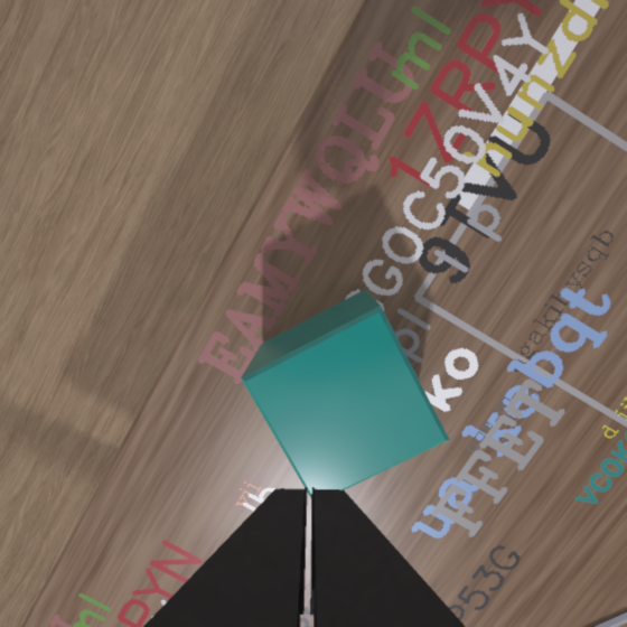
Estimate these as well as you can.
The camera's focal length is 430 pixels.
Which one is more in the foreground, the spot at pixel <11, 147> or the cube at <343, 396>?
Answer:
cube at <343, 396>
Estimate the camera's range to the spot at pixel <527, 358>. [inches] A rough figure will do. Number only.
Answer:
7
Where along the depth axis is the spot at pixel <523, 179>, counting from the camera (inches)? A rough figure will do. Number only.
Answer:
7
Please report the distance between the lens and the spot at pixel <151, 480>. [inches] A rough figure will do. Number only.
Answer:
8
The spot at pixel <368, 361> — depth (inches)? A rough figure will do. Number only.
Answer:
5
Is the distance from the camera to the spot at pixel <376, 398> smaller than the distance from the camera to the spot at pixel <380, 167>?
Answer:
Yes.
